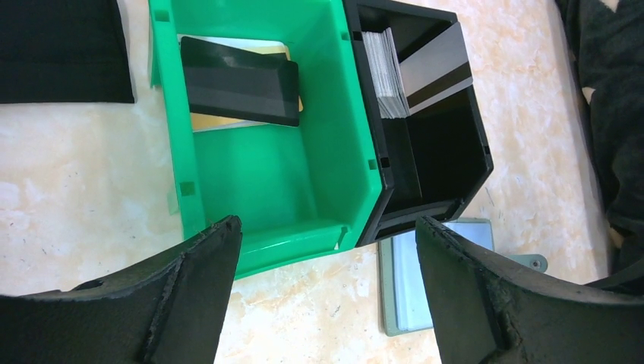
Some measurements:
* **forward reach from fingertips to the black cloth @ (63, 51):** 10.6 centimeters
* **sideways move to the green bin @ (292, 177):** left: 2.9 centimeters
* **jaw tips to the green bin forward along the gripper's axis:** 9.3 centimeters
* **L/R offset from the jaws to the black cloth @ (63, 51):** left: 16.1 centimeters
